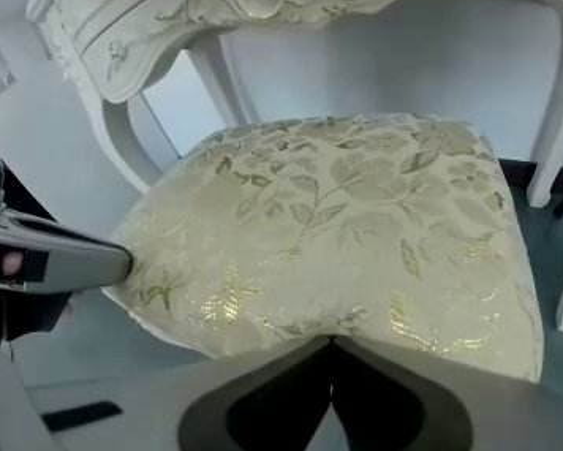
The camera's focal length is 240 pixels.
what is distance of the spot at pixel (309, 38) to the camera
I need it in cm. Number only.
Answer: 52.3
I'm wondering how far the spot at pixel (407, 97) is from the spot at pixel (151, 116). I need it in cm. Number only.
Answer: 107.3
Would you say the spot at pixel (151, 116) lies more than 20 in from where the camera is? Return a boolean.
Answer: true
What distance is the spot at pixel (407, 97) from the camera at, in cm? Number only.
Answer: 52.5
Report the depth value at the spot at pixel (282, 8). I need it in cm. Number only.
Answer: 16.2
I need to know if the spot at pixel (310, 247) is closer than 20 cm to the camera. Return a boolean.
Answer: true
